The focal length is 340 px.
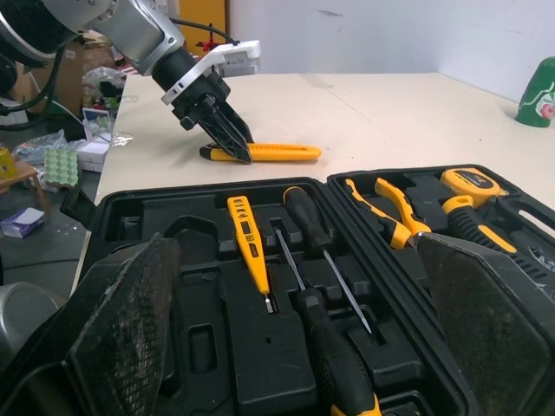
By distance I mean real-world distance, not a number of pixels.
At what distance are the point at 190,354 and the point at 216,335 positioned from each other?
0.056ft

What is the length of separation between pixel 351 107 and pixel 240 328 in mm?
509

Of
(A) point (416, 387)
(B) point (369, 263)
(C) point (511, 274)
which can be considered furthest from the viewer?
(B) point (369, 263)

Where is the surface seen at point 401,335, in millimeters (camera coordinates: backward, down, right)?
(-195, 73, 72)

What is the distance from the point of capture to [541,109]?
576 mm

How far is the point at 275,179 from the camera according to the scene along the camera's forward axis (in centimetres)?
31.9

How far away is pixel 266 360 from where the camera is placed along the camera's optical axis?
0.18m

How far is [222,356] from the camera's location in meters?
0.18

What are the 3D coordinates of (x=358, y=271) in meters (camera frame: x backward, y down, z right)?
(-0.235, 0.043, 0.057)

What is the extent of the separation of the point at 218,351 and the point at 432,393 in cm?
11.4

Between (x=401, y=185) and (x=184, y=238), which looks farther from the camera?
(x=401, y=185)

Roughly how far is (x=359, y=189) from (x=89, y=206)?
0.24 m

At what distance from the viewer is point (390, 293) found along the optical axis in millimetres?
215

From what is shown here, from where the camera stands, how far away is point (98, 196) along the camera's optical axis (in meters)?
0.32

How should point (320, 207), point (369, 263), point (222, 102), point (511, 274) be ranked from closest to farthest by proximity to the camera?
point (511, 274) < point (369, 263) < point (320, 207) < point (222, 102)

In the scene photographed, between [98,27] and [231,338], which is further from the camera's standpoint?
[98,27]

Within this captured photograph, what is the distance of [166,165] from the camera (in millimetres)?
380

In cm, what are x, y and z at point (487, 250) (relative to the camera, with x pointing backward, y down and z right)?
(-7.4, 0.9, 4.7)

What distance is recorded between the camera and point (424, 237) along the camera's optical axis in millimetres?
96

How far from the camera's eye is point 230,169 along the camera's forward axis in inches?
14.96

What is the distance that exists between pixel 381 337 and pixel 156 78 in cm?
33.3

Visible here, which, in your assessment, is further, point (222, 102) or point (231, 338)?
point (222, 102)

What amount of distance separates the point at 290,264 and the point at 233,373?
0.283ft
